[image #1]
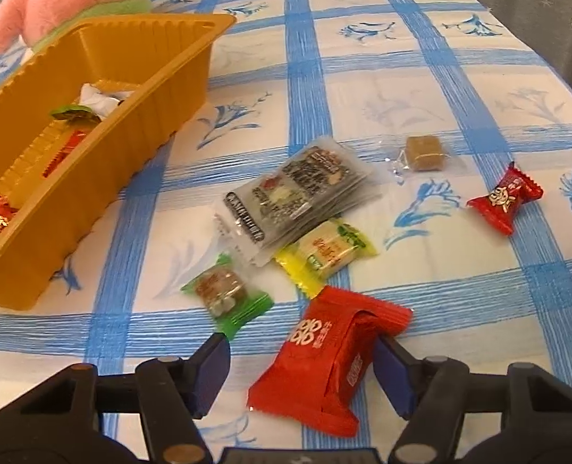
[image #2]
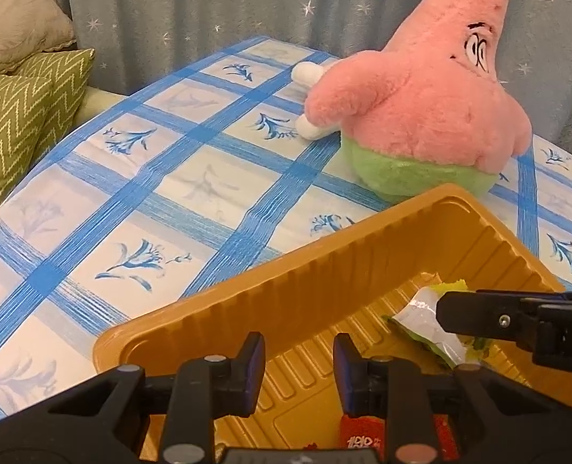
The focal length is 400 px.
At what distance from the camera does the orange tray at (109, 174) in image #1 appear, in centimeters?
23.6 cm.
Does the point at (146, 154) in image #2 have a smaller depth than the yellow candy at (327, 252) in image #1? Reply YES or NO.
NO.
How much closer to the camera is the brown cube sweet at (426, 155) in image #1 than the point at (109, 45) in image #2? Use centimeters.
65.4 cm.
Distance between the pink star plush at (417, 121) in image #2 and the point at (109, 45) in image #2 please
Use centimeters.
90.7 cm.
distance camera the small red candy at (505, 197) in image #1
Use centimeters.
18.5 cm.
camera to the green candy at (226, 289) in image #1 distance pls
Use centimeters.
18.3 cm.
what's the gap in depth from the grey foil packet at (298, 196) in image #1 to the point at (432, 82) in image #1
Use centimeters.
7.7 cm.
